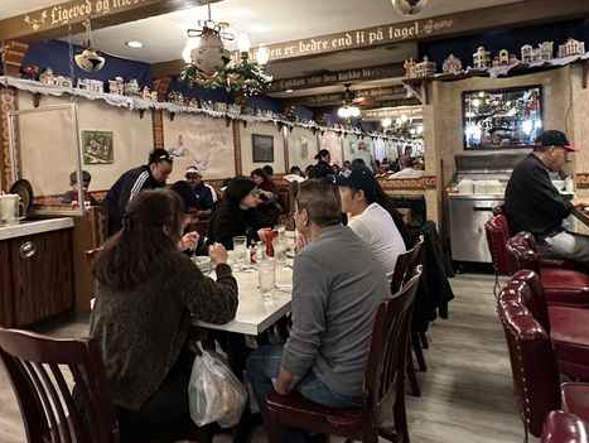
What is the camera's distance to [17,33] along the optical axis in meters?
4.41

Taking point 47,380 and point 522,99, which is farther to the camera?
point 522,99

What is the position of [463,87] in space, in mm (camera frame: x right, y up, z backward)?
(2321, 1837, -5242)

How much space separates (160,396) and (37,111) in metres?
4.20

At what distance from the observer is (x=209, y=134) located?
23.7ft

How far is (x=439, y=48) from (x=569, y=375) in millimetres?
4889

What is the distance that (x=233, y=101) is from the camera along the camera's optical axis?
7.54 meters

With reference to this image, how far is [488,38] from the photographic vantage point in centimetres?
506

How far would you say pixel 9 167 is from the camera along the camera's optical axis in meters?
4.82

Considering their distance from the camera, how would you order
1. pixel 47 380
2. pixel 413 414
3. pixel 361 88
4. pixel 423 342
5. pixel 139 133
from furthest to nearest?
pixel 361 88 → pixel 139 133 → pixel 423 342 → pixel 413 414 → pixel 47 380

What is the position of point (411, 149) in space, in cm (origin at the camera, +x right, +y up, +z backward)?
(617, 382, -2065)

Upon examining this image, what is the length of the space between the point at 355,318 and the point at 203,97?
246 inches

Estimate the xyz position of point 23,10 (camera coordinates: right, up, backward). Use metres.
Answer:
(-2.78, 2.20, -4.27)

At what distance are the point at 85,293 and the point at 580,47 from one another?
5846 mm

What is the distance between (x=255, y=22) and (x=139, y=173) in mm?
2311

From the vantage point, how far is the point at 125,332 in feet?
5.54

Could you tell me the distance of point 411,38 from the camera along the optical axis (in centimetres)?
495

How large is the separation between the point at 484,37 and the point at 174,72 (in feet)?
15.1

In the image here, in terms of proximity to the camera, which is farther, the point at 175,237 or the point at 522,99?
the point at 522,99

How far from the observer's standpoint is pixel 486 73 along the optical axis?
15.2ft

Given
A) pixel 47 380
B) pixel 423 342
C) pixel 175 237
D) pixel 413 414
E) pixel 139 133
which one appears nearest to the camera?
pixel 47 380

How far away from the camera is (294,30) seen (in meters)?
5.22

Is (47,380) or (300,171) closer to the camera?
(47,380)
